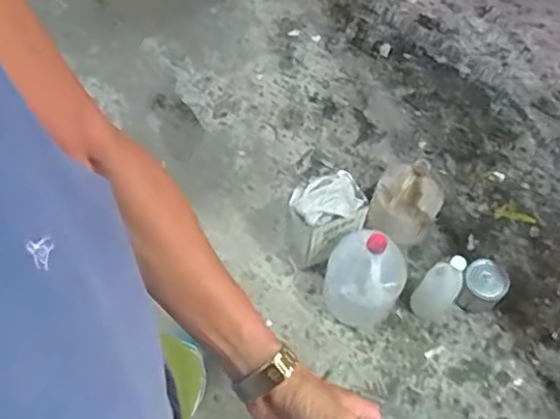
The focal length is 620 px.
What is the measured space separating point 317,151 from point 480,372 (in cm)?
69.1

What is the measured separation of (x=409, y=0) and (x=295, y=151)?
645 mm

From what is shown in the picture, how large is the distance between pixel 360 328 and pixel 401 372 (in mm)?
139

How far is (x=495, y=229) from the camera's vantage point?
61.77 inches

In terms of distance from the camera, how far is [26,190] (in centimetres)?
29.9

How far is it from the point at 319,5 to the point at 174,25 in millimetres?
443

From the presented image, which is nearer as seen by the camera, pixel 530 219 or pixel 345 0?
pixel 530 219

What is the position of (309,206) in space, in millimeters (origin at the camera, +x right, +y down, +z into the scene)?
(62, -6, 1309)

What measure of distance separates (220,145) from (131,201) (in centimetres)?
121.6

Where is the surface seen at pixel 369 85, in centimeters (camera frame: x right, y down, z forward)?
(25.5, -35.4, 175.5)

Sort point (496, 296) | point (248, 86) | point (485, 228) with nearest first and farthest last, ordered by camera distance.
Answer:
point (496, 296) → point (485, 228) → point (248, 86)

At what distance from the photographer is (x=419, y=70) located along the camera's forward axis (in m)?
1.791

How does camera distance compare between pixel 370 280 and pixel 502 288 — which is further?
pixel 502 288

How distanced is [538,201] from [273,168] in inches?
27.55

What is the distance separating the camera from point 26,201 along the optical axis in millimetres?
298

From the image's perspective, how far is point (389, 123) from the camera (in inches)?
66.86

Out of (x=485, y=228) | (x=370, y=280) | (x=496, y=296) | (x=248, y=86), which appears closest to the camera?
(x=370, y=280)

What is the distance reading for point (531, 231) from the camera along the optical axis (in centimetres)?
156.5

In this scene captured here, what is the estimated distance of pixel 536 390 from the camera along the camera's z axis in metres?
1.389

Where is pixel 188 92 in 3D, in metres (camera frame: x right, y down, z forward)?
(-0.258, -0.331, 1.749)

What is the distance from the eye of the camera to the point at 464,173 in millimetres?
1646

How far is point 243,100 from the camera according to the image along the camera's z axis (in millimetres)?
1732

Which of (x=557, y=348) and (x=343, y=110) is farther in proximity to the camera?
(x=343, y=110)
